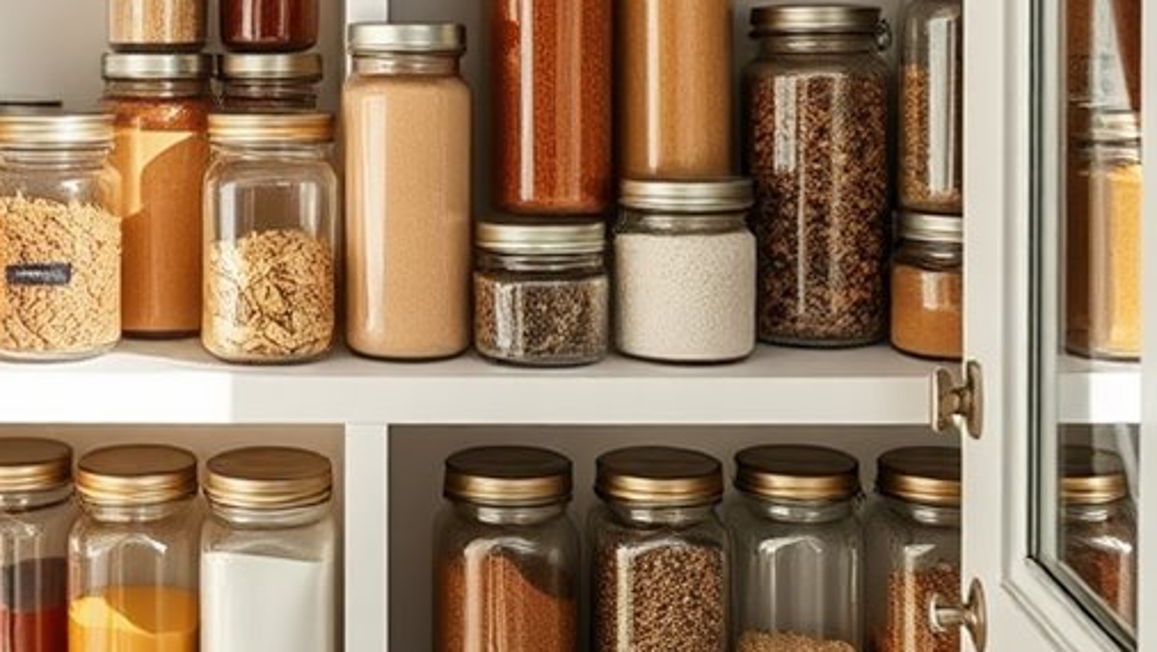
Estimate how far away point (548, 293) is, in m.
1.31
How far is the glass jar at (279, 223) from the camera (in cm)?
131.8
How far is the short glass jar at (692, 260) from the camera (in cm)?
131.2
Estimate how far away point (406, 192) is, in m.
1.32
